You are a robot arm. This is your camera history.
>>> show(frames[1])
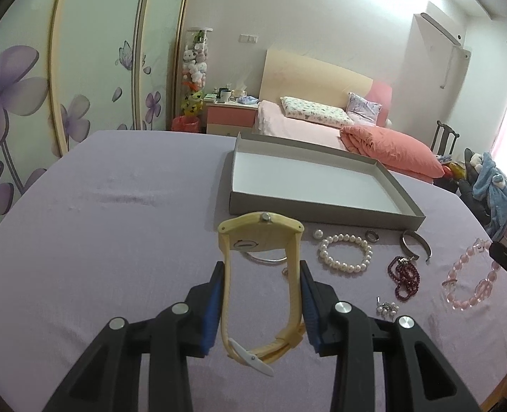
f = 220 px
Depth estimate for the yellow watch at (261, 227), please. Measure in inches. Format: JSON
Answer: {"result_in": 4.3}
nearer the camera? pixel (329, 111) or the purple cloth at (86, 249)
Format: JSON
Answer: {"result": "purple cloth at (86, 249)"}
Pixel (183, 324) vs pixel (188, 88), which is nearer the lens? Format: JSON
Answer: {"result": "pixel (183, 324)"}
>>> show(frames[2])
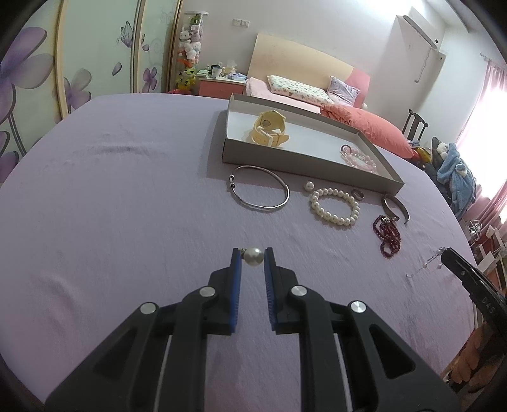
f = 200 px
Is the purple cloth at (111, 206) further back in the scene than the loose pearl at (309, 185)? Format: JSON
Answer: {"result": false}
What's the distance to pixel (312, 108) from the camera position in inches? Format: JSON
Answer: {"result_in": 60.4}
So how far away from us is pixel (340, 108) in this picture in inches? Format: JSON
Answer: {"result_in": 47.2}
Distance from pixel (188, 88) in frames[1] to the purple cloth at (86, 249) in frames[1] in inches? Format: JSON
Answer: {"result_in": 81.0}
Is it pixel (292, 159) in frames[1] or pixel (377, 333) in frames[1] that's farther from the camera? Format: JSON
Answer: {"result": "pixel (292, 159) in frames[1]"}
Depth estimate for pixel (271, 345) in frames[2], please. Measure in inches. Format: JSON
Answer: {"result_in": 4.6}
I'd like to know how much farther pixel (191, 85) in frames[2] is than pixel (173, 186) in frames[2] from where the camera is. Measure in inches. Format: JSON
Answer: {"result_in": 56.9}
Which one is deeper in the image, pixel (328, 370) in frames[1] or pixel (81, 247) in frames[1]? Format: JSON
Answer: {"result": "pixel (81, 247) in frames[1]"}
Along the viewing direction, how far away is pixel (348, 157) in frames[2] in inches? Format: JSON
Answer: {"result_in": 12.9}
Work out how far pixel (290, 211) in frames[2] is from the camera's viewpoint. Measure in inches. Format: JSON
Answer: {"result_in": 8.3}
